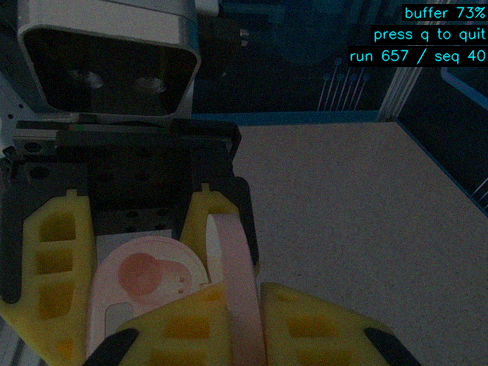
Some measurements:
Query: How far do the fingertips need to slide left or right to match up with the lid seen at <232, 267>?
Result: 0.4 centimetres to the left.
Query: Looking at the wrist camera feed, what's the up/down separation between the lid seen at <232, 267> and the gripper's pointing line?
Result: 1.9 centimetres up.
